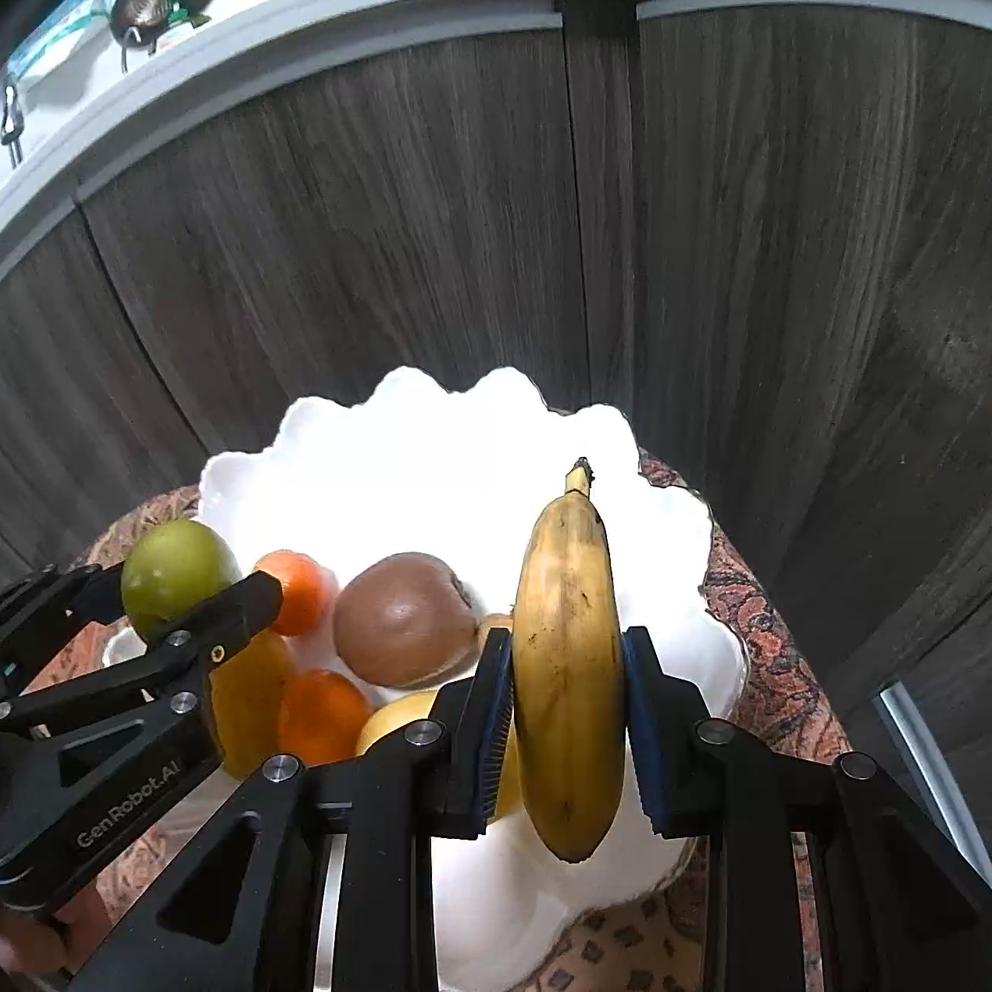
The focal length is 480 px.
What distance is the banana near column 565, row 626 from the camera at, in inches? Around 4.1 in.
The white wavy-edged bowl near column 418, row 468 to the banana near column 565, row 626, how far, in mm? About 176 mm apart.
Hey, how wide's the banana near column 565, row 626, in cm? Around 2.4 cm across.
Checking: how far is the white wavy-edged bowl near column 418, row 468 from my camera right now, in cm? Maybe 25.2 cm.
